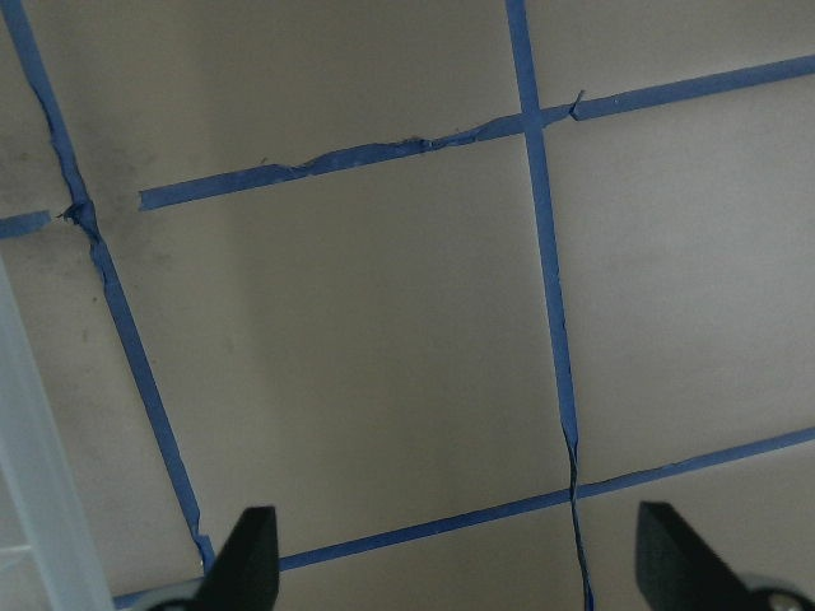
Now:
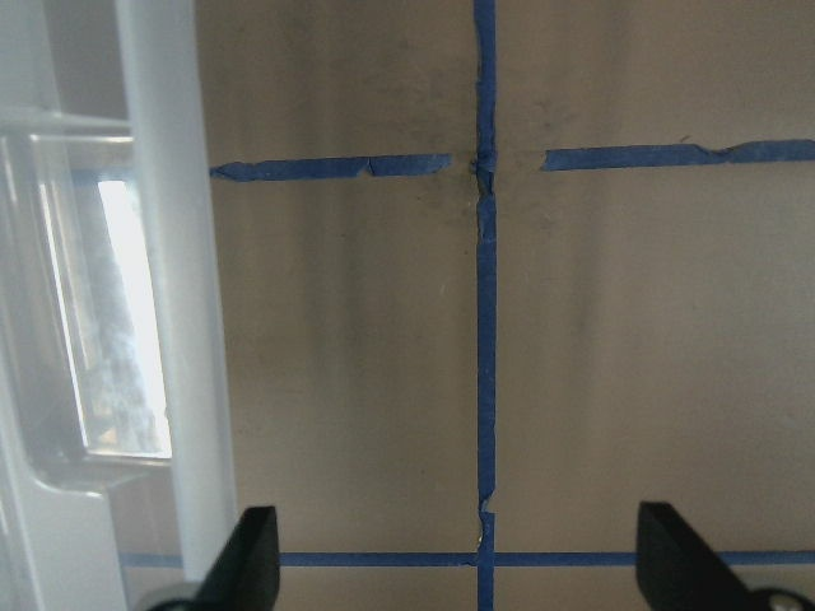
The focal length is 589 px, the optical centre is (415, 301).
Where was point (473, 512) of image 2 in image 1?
[188, 539]
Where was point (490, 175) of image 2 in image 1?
[93, 223]
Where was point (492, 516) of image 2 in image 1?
[206, 538]
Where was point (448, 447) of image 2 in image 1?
[142, 483]
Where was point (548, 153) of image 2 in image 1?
[141, 194]
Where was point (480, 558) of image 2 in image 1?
hidden
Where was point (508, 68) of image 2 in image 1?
[76, 122]
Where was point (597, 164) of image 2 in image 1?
[192, 196]
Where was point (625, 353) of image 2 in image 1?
[278, 362]
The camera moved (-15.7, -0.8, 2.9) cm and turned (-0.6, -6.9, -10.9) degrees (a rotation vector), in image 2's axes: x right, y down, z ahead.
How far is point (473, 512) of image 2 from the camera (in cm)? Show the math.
In image 1: (188, 539)
Lens distortion: small
Without the rotation = (188, 539) rotated by (0.6, 6.9, 10.9) degrees = (229, 484)
Disparity in x = 229 - 473 = -244 px
Pixels from centre = 229 - 415 = -186 px
Depth = (focal length · move right - pixels from centre · move ahead) / disparity = (589 · (-15.7) - (-186) · 2.9) / (-244) = (-9247.3 - (-539.4)) / (-244) = -8707.9 / (-244) = 35.7 cm
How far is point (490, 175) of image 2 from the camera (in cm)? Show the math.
In image 1: (93, 223)
Lens distortion: small
Without the rotation = (93, 223) rotated by (0.6, 6.9, 10.9) degrees = (199, 171)
Disparity in x = 199 - 490 = -291 px
Pixels from centre = 199 - 415 = -216 px
Depth = (focal length · move right - pixels from centre · move ahead) / disparity = (589 · (-15.7) - (-216) · 2.9) / (-291) = (-9247.3 - (-626.4)) / (-291) = -8620.9 / (-291) = 29.6 cm
